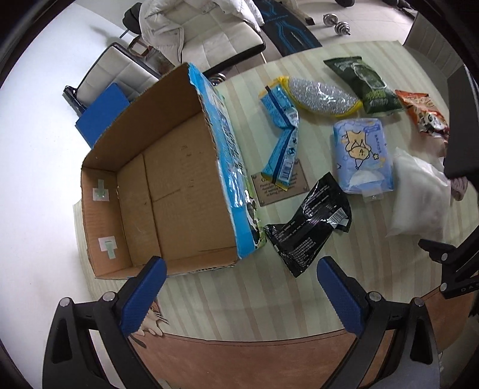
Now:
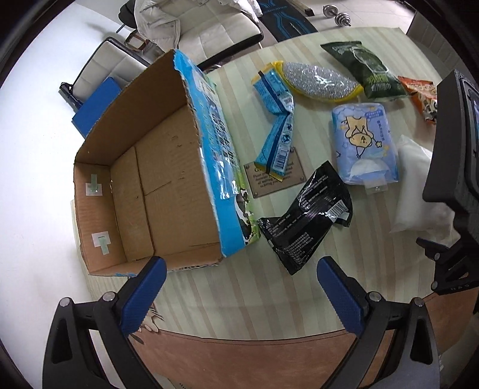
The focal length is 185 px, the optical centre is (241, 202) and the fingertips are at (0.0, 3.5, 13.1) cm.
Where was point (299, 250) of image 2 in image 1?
[303, 254]
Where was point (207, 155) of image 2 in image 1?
[223, 167]
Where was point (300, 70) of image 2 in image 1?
[305, 86]
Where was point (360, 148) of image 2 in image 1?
[359, 160]
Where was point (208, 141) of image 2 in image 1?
[223, 153]
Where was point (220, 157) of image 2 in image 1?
[233, 168]
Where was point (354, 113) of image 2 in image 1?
[353, 128]
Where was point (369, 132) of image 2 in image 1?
[367, 146]
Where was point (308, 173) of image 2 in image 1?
[311, 183]
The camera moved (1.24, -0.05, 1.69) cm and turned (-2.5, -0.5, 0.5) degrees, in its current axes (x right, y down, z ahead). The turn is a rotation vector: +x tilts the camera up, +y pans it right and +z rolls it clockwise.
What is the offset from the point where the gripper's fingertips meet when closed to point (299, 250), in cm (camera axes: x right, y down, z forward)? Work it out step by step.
Same point in image 1: (303, 254)
Lens distortion: small
Corrected for the turn = (303, 254) rotated by (2.5, 0.5, -0.5) degrees = (305, 245)
Shift in x = 305 - 299 = 6 px, too small to triangulate
Depth by eye ≈ 19.7 cm
Right of the camera ≈ 6.6 cm
Down from the camera ≈ 5.5 cm
Offset = (right, down, depth) - fingertips = (6.6, 5.5, 19.7) - (0.0, 3.5, 13.1) = (6.6, 2.0, 6.6) cm
If I closed now, would that point be between the fingertips? no
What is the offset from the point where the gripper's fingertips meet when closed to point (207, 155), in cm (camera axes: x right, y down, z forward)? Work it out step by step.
Same point in image 1: (223, 167)
Lens distortion: small
Corrected for the turn = (223, 167) rotated by (2.5, 0.5, -0.5) degrees = (224, 159)
Shift in x = 224 - 207 = 17 px
Pixels from centre = 224 - 241 = -17 px
Depth = (focal length · move right - pixels from centre · move ahead) / shift = (185 · 1.24 - (-17) · 1.69) / 17 = (229.4 - (-28.73)) / 17 = 258.13 / 17 = 15.2 cm
Right of the camera ≈ -2.9 cm
Down from the camera ≈ -4.0 cm
Offset = (right, down, depth) - fingertips = (-2.9, -4.0, 15.2) - (0.0, 3.5, 13.1) = (-2.9, -7.5, 2.1) cm
If I closed now, would that point be between the fingertips? no
